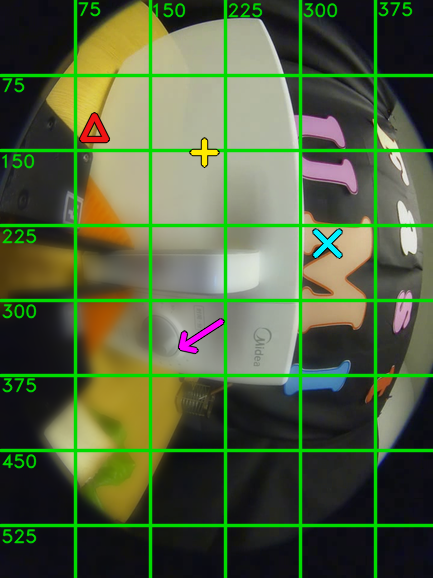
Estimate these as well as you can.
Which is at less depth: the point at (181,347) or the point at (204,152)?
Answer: the point at (204,152)
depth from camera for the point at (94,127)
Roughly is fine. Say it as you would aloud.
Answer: twelve centimetres
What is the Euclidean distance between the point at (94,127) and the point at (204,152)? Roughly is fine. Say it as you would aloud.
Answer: nineteen centimetres
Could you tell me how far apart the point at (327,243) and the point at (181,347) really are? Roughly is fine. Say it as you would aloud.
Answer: forty-nine centimetres
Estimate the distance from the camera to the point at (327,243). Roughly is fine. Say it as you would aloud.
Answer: forty-two centimetres
